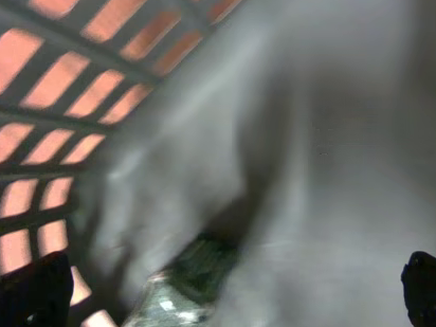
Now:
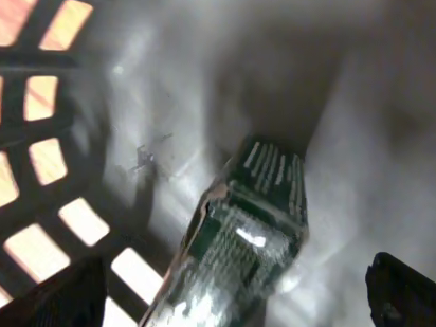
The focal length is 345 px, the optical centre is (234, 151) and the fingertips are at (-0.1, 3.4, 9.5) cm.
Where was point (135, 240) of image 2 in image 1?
[108, 301]
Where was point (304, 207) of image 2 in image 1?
[218, 291]
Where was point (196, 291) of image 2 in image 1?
out of view
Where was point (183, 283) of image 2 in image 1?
out of view
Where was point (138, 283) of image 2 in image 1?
out of view
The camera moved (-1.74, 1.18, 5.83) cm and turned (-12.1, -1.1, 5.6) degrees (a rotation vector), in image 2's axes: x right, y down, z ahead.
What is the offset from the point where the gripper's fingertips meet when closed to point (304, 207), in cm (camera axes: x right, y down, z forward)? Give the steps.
Same point in image 1: (218, 291)
Lens distortion: small
Without the rotation = (218, 291) rotated by (12.1, 1.1, -5.6) degrees = (235, 212)
Disparity in x = 235 - 304 = -69 px
Pixels from centre = 235 - 234 = 1 px
Depth = (focal length × move right - pixels from centre × move ahead) / disparity = (345 × (-1.74) - 1 × 5.83) / (-69) = (-600.3 - 5.83) / (-69) = -606.13 / (-69) = 8.8 cm
Right of the camera = (x - centre x) × depth / focal length = (304 - 234) × 8.8 / 345 = 1.8 cm
Down from the camera = (y - centre y) × depth / focal length = (207 - 151) × 8.8 / 345 = 1.4 cm
From the fingertips = (right, down, depth) - fingertips = (1.8, 1.4, 8.8) - (-0.1, 3.4, 9.5) = (1.9, -2.0, -0.7) cm
Between the fingers? no
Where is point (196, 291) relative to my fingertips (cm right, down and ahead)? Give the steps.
Same point in image 1: out of view, so can't triangulate
Depth by eye ≈ 8.5 cm
Right of the camera = (x - centre x) × depth / focal length = (196 - 234) × 8.5 / 345 = -0.9 cm
Down from the camera = (y - centre y) × depth / focal length = (291 - 151) × 8.5 / 345 = 3.4 cm
From the fingertips = (right, down, depth) - fingertips = (-0.9, 3.4, 8.5) - (-0.1, 3.4, 9.5) = (-0.8, 0.0, -1.0) cm
Between the fingers? yes
